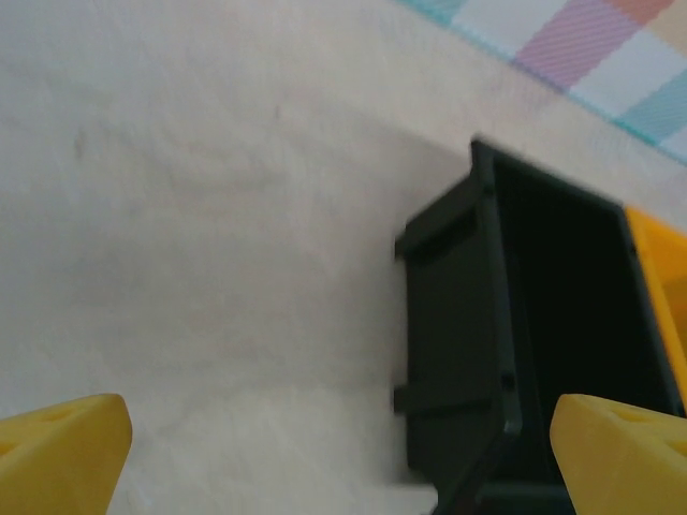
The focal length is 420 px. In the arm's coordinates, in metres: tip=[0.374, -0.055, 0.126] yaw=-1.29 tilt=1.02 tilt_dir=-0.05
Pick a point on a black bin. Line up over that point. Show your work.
Black bin: pixel (463, 321)
Where the gripper would land: (218, 447)
Gap right in the picture ≈ 0.093 m
Gap up in the picture ≈ 0.053 m
Picture right, in the arm's axes = (cos(yaw), sin(yaw)) = (cos(-1.29), sin(-1.29)) = (0.277, -0.961)
Picture up, in the arm's axes = (-sin(yaw), cos(yaw)) = (0.961, 0.277)
Move = gap right × picture right + gap up × picture up = 0.093 × (0.277, -0.961) + 0.053 × (0.961, 0.277) = (0.077, -0.075) m
Target = tip + move = (0.374, -0.055) + (0.077, -0.075) = (0.451, -0.130) m
Distance to move = √(0.077² + (-0.075)²) = 0.107 m
Lined up already (within 0.02 m)? 0.107 ≥ 0.02, so no
